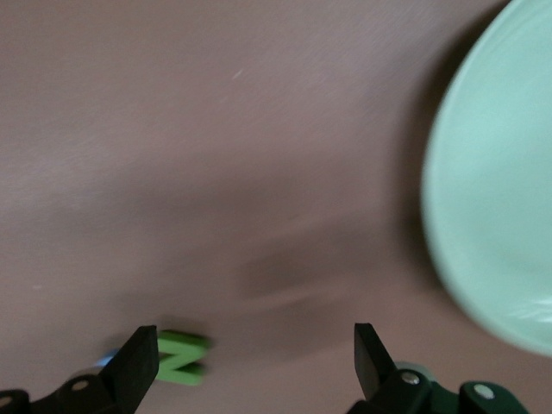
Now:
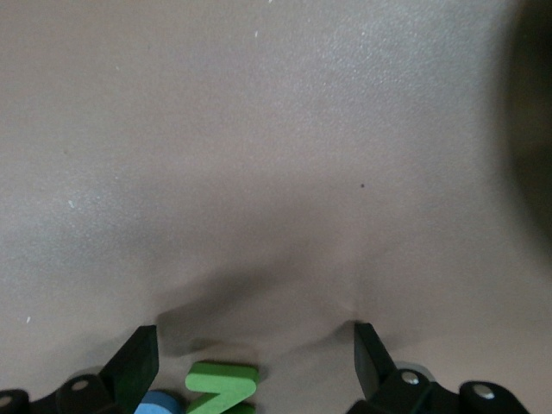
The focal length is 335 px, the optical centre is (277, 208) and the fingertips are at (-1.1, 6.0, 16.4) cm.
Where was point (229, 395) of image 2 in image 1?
[184, 356]
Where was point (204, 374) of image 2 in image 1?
[168, 340]
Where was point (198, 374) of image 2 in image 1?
[163, 340]
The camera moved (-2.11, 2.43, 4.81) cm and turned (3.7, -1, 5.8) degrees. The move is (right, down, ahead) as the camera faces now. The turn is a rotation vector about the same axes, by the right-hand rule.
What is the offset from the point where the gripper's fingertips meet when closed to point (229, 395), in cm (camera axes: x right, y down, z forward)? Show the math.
Match in image 1: (184, 356)
Lens distortion: small
Corrected for the turn = (184, 356) rotated by (-3.7, 1, -5.8) degrees = (204, 391)
Disparity in x = 204 − 229 = -25 px
Pixels from centre = 204 − 277 = -73 px
Depth = (focal length × move right − pixels from centre × move ahead) ÷ disparity = (335 × (-2.11) − (-73) × 4.81) ÷ (-25) = (-706.85 − (-351.13)) ÷ (-25) = -355.72 ÷ (-25) = 14.2 cm
Right of the camera = (x − centre x) × depth ÷ focal length = (229 − 277) × 14.2 ÷ 335 = -2.0 cm
Down from the camera = (y − centre y) × depth ÷ focal length = (395 − 208) × 14.2 ÷ 335 = 7.9 cm
From the fingertips = (right, down, depth) − fingertips = (-2.0, 7.9, 14.2) − (-1.1, 6.0, 16.4) = (-0.9, 1.9, -2.2) cm
Between the fingers? maybe
